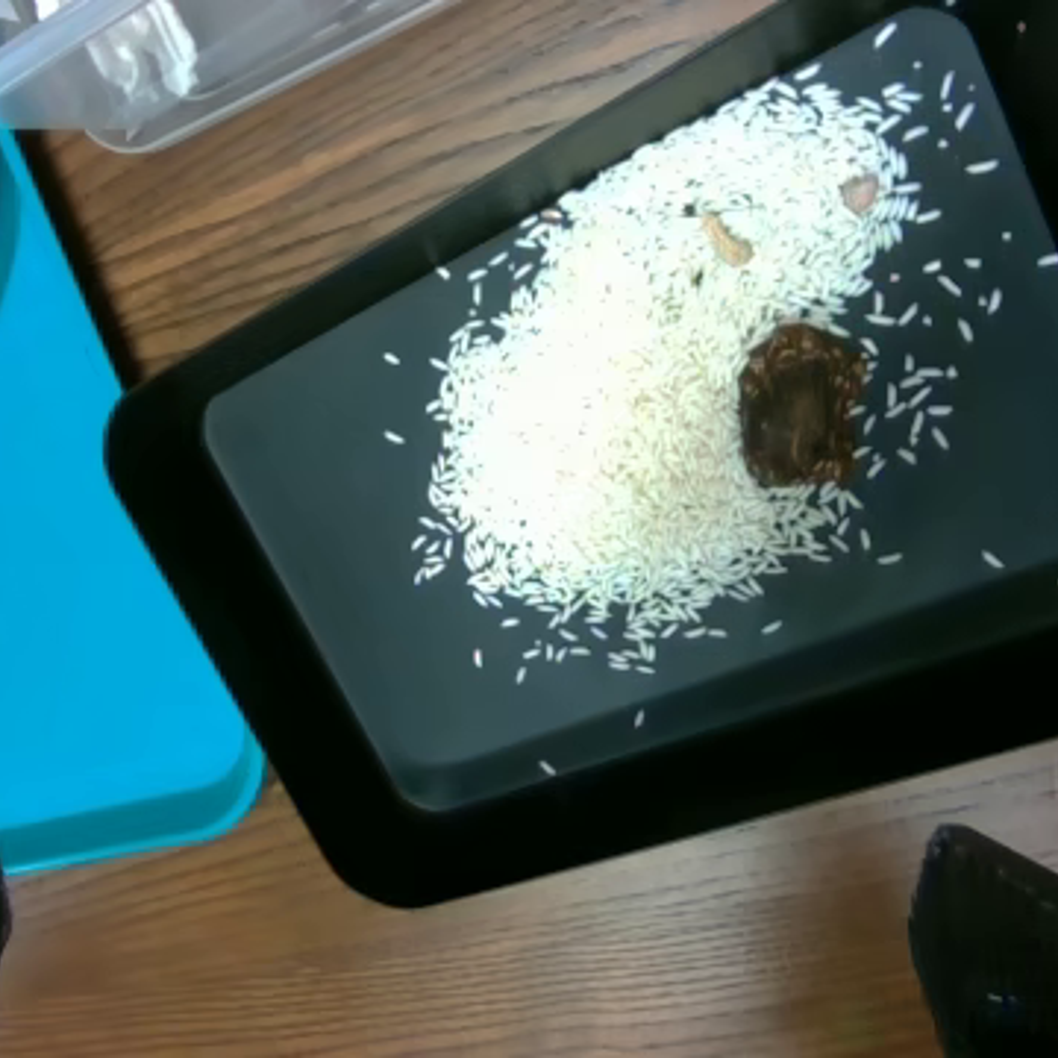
Any idea how wide the brown scrap near x=803, y=377 is? Report lengths in cm. Reply in plain English.

The breadth of the brown scrap near x=803, y=377 is about 2.9 cm.

What length does the brown scrap near x=803, y=377 have? Report lengths in cm. Reply in plain English.

Judging from the image, the brown scrap near x=803, y=377 is about 4.3 cm long.

